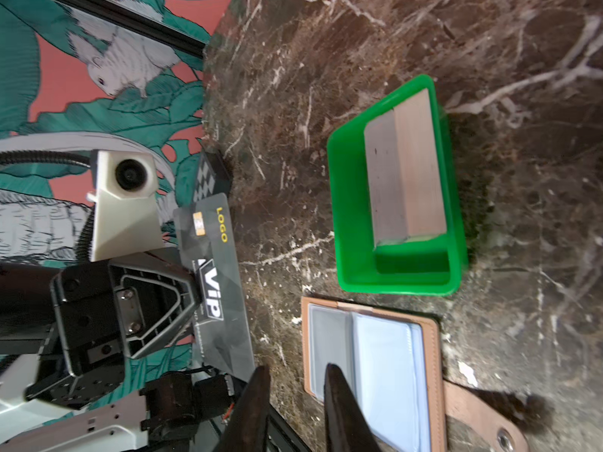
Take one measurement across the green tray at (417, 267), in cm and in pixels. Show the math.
True size ≈ 13.1 cm
Edges: (388, 95), (404, 294)
Size in pixels = √((404 - 388)² + (294 - 95)²) = 200 px
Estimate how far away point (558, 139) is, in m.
0.141
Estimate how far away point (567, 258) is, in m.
0.137
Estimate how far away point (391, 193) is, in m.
0.175
